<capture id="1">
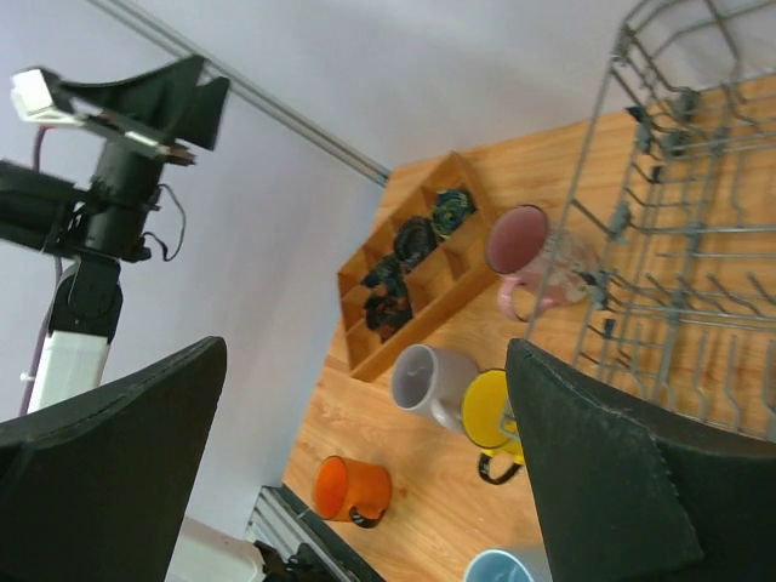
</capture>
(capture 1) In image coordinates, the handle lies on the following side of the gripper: right.
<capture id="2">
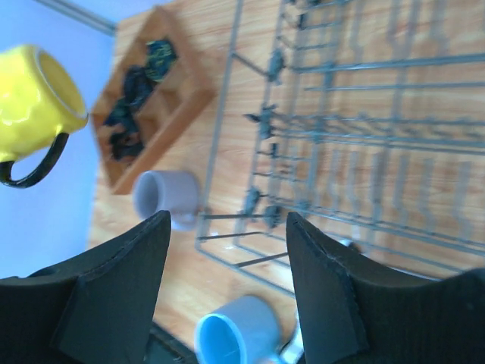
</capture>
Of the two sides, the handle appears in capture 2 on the left.
